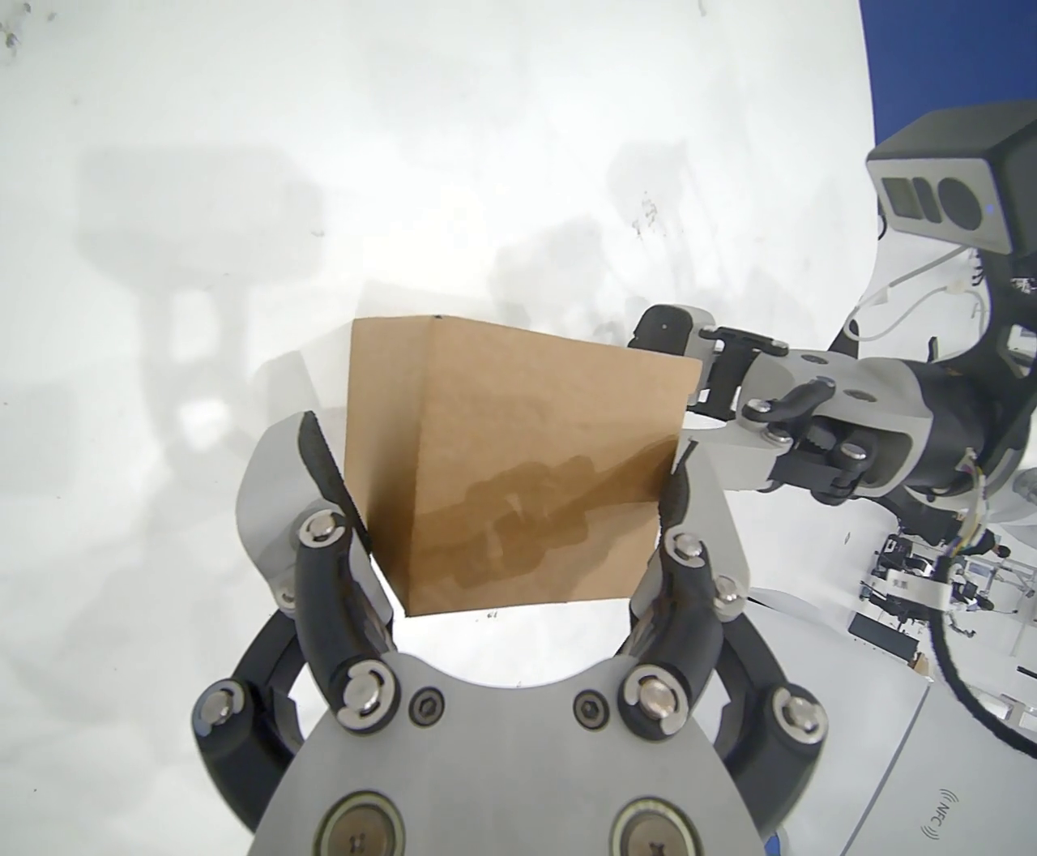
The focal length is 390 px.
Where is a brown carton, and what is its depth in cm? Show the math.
Position in the image: (509, 462)
Edge pixels: (480, 608), (529, 331)
Span in the image = sqrt((529 - 480)**2 + (608 - 331)**2) = 281 px
True span ~ 7.9 cm
Depth = focal length * true span / span in the image = 390 * 7.9 / 281 = 11.0 cm
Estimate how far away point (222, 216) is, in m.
0.122
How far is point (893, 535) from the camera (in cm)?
520.1
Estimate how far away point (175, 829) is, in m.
0.158
